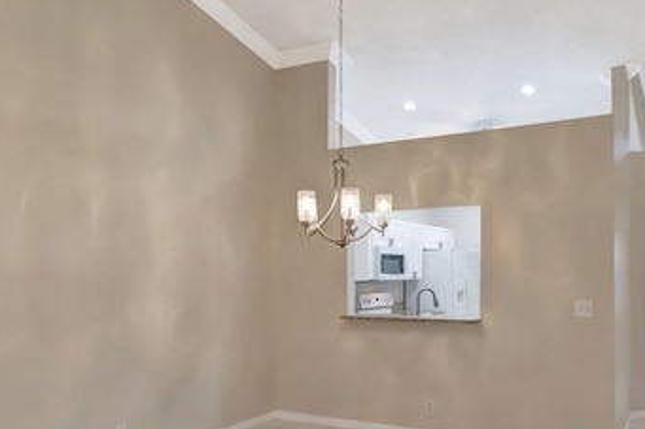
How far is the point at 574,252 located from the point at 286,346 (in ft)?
9.76

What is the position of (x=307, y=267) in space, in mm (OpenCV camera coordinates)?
(-119, 541, 5401)

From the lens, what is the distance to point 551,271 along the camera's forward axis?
4.09 meters

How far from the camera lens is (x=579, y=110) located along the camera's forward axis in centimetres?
613

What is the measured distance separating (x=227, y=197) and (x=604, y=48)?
143 inches

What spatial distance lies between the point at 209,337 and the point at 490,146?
9.81ft

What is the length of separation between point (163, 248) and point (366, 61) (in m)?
2.69

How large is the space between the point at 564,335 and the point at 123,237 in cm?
352

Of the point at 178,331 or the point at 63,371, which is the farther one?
the point at 178,331

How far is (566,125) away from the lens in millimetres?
4150

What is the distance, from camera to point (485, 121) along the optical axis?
22.3 ft

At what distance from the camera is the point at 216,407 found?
4933 mm

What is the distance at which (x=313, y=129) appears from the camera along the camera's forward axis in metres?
5.54

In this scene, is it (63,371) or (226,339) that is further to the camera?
(226,339)

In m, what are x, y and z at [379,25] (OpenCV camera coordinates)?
(0.55, -1.67, 5.01)

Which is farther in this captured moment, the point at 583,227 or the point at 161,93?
the point at 161,93

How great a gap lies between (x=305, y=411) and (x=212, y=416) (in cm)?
91

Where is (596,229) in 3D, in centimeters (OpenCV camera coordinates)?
(216, 11, 392)

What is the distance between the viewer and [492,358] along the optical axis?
14.1ft

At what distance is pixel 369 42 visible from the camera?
5293 millimetres

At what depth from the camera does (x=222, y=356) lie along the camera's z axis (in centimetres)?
504
